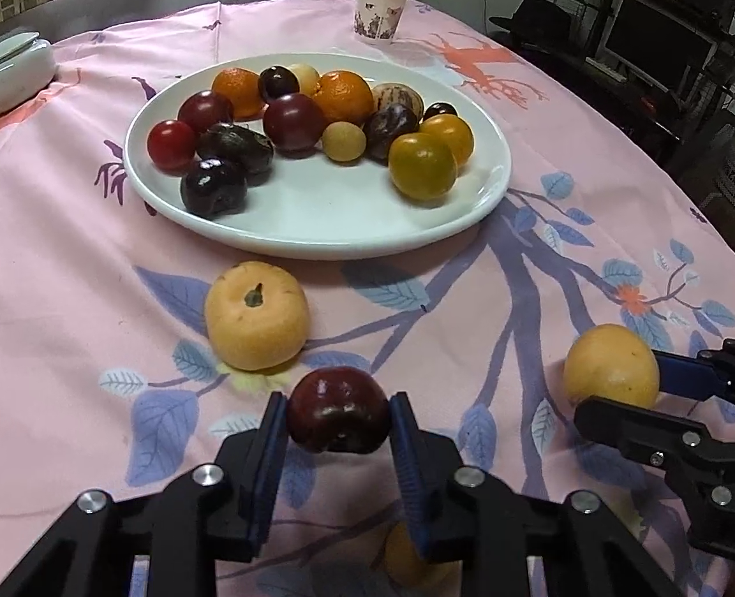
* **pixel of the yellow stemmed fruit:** (256, 316)
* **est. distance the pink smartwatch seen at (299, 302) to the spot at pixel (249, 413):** not in this picture
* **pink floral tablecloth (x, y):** (18, 357)
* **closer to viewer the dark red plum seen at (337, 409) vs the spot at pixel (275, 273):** the dark red plum seen at (337, 409)
